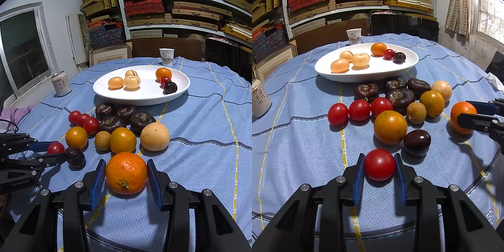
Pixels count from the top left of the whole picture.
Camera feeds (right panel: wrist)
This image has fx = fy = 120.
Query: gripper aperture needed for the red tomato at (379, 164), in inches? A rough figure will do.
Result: 1 in
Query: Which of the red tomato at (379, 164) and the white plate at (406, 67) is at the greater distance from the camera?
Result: the white plate
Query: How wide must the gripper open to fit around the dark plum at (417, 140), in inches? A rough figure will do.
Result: 1 in
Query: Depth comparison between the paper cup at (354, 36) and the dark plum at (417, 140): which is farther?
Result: the paper cup
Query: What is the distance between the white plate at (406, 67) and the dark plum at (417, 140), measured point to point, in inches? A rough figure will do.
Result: 6 in
